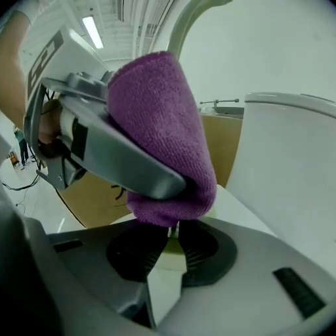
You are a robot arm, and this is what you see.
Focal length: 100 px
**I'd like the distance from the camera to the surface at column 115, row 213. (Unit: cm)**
36.8 centimetres

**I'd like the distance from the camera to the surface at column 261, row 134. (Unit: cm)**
17.8 centimetres

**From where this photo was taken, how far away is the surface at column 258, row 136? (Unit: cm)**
18.5 centimetres

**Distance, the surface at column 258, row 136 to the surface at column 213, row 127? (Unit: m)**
0.170 metres

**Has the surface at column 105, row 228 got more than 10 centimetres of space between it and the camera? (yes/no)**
no

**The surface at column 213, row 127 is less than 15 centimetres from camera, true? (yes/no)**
no

